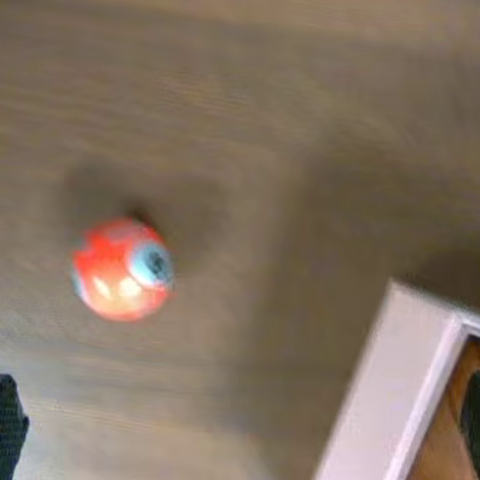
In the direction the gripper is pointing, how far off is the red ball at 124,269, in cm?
Still 15.9 cm.
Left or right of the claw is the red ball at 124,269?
Pretty sure it's left.
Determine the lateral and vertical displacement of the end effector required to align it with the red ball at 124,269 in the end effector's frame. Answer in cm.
You'd move 7.0 cm left and 6.3 cm down.
